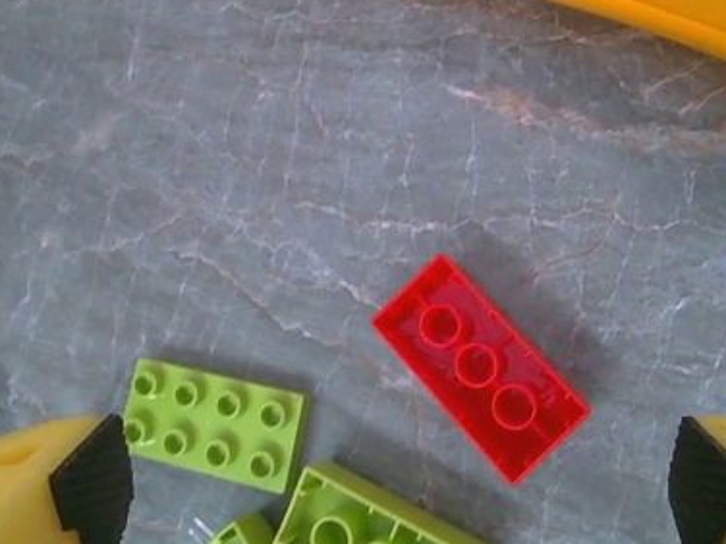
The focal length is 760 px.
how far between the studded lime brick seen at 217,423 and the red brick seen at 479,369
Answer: 9.2 cm
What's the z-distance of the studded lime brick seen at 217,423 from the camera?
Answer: 25.3 cm
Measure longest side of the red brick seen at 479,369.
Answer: 6.3 cm
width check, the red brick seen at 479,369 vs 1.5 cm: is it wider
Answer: Yes
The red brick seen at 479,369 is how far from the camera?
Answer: 22.8 cm
